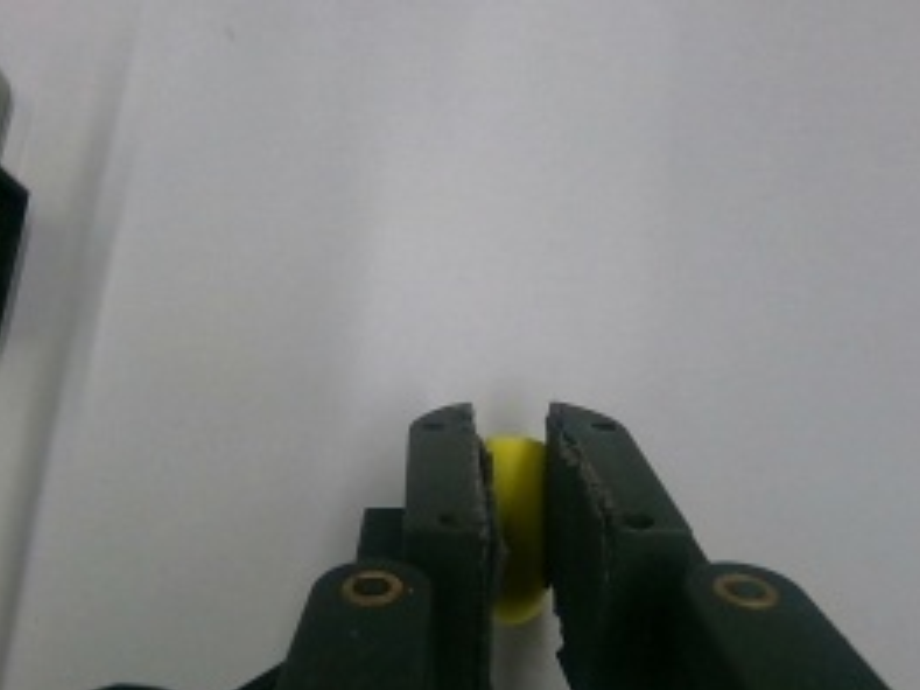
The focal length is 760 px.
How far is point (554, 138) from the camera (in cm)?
13.8
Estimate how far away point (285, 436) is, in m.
0.125
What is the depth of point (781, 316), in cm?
13.0
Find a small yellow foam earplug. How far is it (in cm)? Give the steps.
Position in the image: (519, 453)
Opposite edges: (515, 439), (515, 621)
Size in pixels = 621 - 439 = 182 px
Actual size ~ 2.4 cm
Depth = focal length * actual size / size in pixels = 760 * 2.4 / 182 = 10.0 cm
